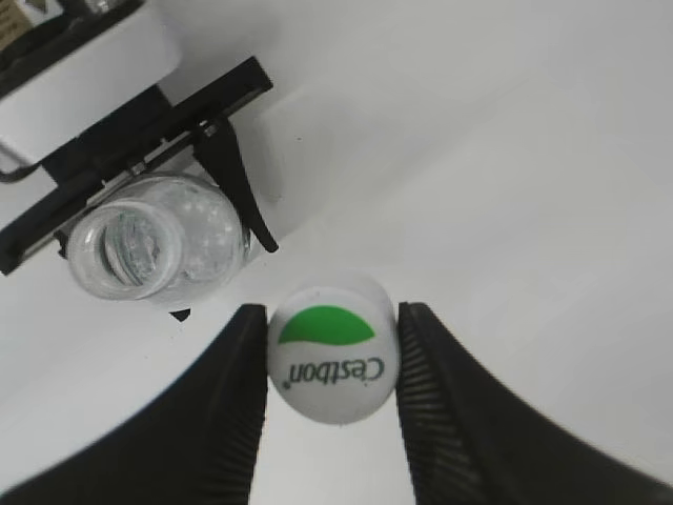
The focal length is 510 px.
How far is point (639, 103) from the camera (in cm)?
33.9
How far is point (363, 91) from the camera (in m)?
0.326
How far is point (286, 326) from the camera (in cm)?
10.5
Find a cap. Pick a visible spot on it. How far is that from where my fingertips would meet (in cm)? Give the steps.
Where the fingertips would meet: at (334, 341), depth ≈ 12.1 cm
Cap: at (331, 354), depth ≈ 10.4 cm
Forward = object depth - fingertip depth = 10.4 - 12.1 = -1.7 cm
Right of the fingertips ≈ 0.0 cm
Down from the fingertips ≈ -0.1 cm
Straight-line distance = √(forward² + right² + down²) = √((-1.7)² + 0.0² + (-0.1)²) = 1.7 cm
